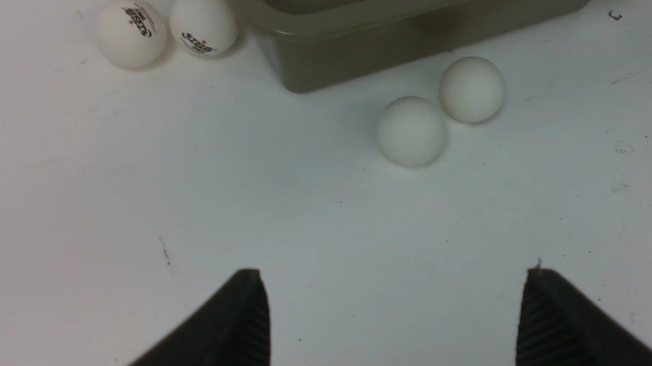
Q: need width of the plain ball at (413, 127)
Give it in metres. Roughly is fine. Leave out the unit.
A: 0.04
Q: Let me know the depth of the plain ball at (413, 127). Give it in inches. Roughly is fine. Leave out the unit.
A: 14
